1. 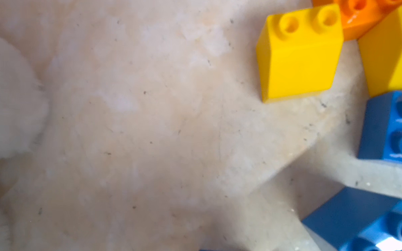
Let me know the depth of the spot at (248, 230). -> around 12.4 centimeters
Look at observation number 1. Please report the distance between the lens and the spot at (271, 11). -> around 13.8 centimeters
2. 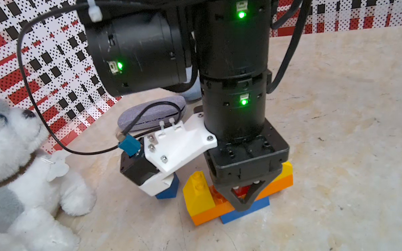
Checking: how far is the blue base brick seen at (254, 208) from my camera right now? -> around 27.5 centimeters
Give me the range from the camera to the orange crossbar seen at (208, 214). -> around 25.8 centimeters
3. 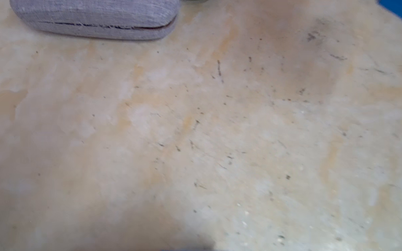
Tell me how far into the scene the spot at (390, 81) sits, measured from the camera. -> around 24.5 centimeters
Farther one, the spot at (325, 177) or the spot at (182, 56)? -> the spot at (182, 56)
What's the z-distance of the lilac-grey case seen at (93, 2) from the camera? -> around 21.3 centimeters
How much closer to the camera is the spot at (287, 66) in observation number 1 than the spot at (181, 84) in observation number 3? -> 11.3 centimeters
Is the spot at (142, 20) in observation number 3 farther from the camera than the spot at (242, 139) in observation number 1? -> yes
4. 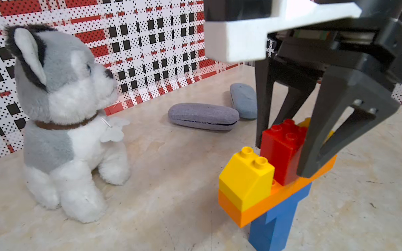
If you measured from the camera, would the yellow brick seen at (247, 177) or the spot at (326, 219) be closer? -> the yellow brick seen at (247, 177)
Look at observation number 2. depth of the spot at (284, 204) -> around 27.4 centimeters
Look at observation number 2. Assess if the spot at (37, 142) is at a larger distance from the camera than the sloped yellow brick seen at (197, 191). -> yes
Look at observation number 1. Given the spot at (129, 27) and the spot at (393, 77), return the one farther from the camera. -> the spot at (129, 27)
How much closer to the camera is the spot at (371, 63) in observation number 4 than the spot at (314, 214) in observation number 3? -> 3.8 centimeters
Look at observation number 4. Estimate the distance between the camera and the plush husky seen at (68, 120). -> around 27.8 centimeters
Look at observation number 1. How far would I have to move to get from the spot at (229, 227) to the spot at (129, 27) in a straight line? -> around 12.5 centimeters
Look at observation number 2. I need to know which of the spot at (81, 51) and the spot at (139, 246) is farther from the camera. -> the spot at (81, 51)
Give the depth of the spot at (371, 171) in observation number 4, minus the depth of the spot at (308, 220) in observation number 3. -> 19.5 centimeters
